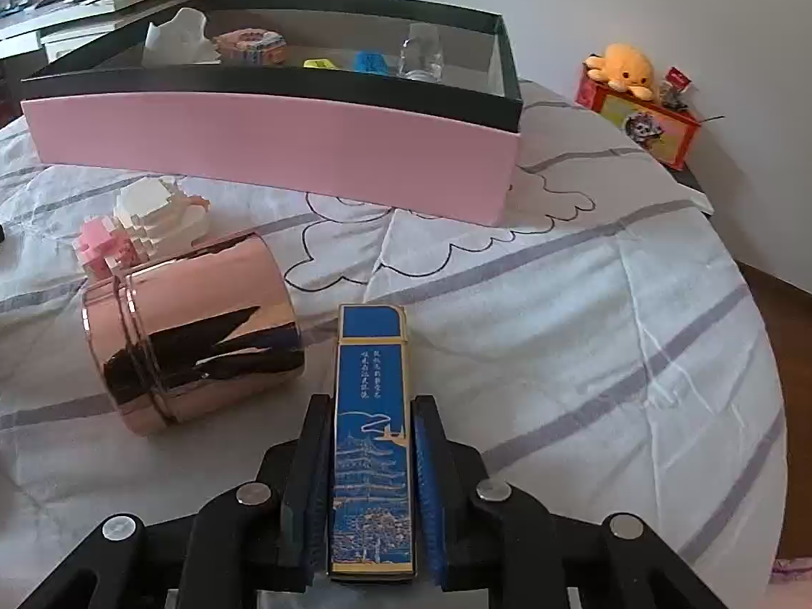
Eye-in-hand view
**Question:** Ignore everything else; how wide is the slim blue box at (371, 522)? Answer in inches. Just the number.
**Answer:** 0.7

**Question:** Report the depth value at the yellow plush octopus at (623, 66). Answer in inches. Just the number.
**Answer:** 33.3

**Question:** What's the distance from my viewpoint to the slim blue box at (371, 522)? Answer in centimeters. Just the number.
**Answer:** 8.5

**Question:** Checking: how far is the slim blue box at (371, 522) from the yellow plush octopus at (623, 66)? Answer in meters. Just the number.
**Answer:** 1.159

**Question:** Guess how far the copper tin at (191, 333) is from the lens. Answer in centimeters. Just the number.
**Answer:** 9.8

